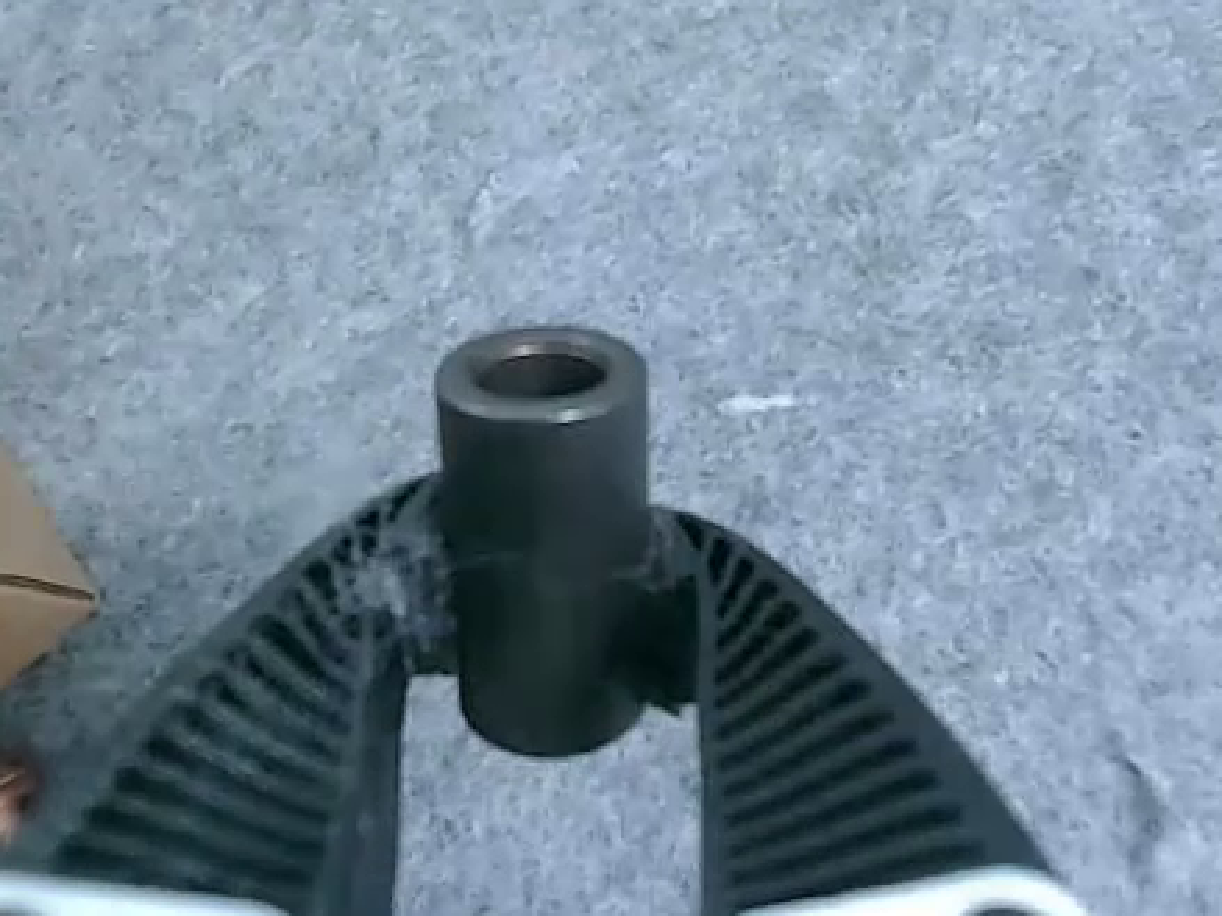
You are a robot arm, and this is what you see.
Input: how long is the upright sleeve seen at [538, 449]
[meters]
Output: Maybe 0.040 m.
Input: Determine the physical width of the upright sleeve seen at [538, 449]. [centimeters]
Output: Probably around 1.8 cm.
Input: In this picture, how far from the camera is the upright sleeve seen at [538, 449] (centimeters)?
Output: The camera is 10.5 cm from the upright sleeve seen at [538, 449].
